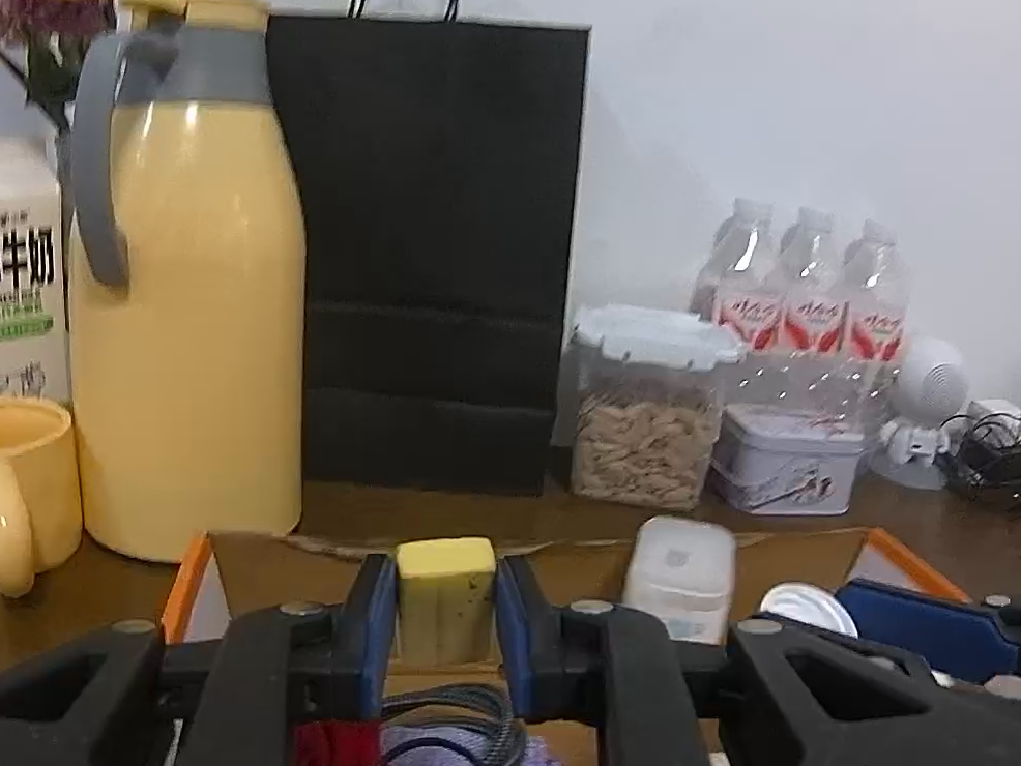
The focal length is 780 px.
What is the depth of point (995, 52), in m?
0.559
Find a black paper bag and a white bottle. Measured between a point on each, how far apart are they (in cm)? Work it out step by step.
Black paper bag: pixel (433, 139), depth ≈ 49.4 cm
White bottle: pixel (870, 288), depth ≈ 59.6 cm
Offset in the image plane ≈ 38.3 cm
Depth offset = 59.6 − 49.4 = 10.2 cm
Straight-line distance = √(offset in the image plane² + depth offset²) = √(38.3² + 10.2²) = 39.6 cm
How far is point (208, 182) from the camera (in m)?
0.372
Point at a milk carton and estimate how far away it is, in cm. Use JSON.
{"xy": [7, 199], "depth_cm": 43.4}
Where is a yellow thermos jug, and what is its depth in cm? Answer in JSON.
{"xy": [185, 251], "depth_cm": 36.9}
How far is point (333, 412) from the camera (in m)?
0.536
